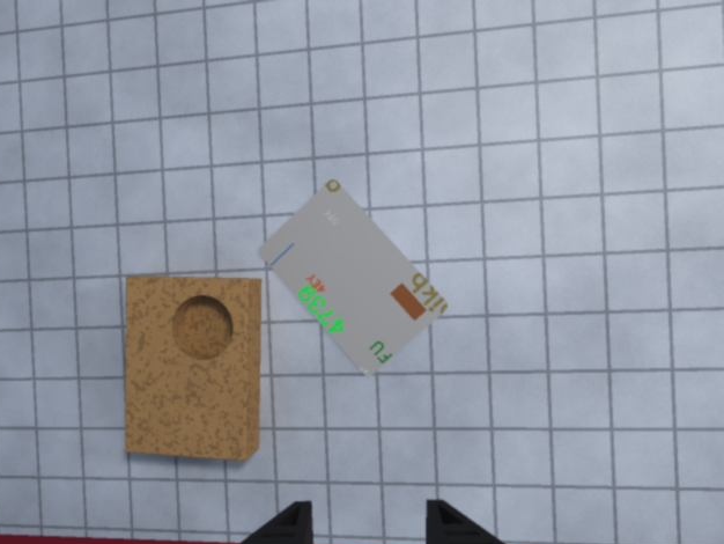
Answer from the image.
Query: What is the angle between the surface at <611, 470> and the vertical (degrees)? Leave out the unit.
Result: 90
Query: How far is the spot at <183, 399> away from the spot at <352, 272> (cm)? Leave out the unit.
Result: 10.3
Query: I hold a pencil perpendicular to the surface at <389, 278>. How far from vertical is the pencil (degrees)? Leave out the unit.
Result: 0
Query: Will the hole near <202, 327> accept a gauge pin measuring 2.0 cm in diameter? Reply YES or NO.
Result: YES
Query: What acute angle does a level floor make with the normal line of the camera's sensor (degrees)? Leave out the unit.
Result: 81
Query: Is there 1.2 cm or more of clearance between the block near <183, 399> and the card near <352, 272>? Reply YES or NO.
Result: NO
